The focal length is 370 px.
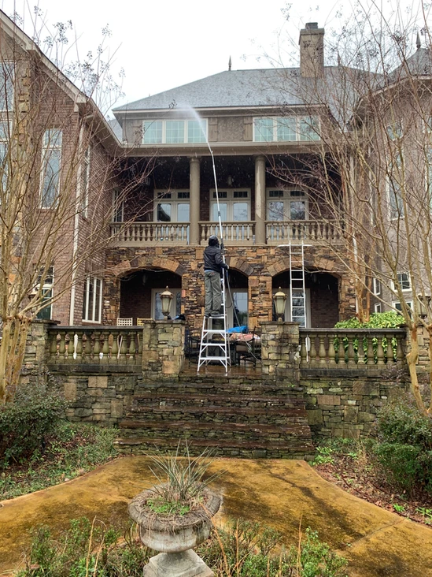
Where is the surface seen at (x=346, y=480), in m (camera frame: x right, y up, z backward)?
(1.85, -2.72, -5.30)

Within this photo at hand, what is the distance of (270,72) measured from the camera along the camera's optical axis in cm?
1767

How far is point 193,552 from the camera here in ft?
9.01

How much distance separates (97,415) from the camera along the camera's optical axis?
25.8 feet

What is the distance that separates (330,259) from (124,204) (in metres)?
8.31

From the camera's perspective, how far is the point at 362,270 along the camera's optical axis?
10602mm

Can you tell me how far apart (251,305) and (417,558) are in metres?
10.2

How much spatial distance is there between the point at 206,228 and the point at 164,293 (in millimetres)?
7240

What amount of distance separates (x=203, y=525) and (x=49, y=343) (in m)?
6.87

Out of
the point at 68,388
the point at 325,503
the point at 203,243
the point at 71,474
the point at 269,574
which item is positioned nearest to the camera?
the point at 269,574

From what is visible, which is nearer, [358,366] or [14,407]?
[14,407]

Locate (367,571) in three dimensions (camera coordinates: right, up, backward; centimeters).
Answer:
(128, -238, -314)

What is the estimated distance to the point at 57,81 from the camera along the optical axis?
657 centimetres

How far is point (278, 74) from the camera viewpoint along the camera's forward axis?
8.74 meters

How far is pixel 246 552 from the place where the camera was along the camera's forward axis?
9.91 feet

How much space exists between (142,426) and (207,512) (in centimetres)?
421

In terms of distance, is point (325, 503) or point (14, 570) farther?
point (325, 503)

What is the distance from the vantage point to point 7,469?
5.45 metres

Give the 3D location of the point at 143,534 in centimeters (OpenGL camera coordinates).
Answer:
(-48, -162, -246)

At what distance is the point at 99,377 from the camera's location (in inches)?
313

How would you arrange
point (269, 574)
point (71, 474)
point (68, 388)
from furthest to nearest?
point (68, 388)
point (71, 474)
point (269, 574)

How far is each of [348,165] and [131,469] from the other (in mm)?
8630
